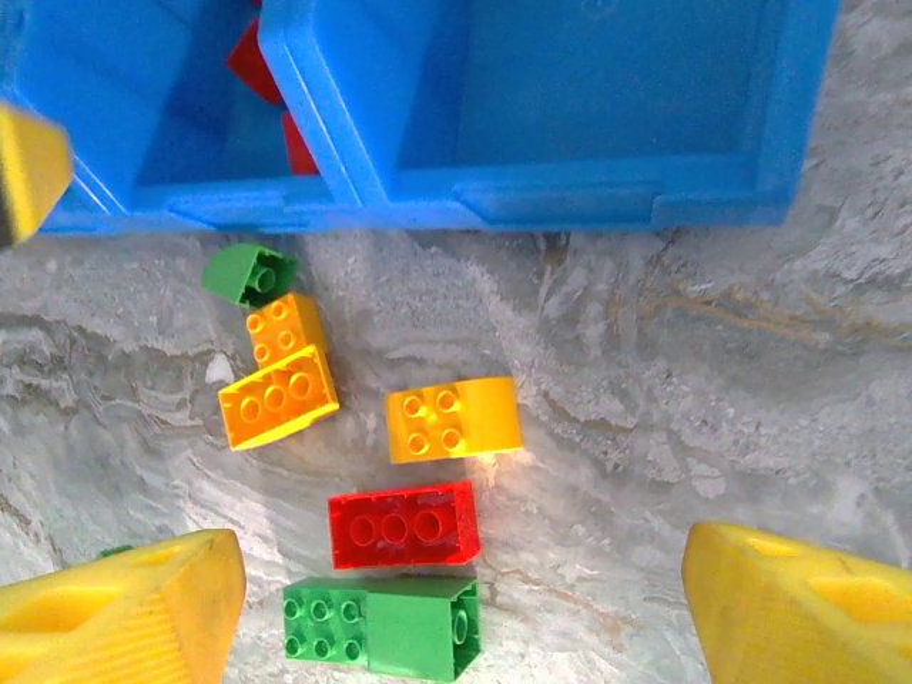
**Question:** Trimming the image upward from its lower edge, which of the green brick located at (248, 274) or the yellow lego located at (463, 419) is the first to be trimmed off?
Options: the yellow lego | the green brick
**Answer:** the yellow lego

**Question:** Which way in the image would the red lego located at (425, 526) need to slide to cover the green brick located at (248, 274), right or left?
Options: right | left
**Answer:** left

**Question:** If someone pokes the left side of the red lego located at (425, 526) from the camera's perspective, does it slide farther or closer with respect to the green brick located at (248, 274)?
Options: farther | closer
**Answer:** farther

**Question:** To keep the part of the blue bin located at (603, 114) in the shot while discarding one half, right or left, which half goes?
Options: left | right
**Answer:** left

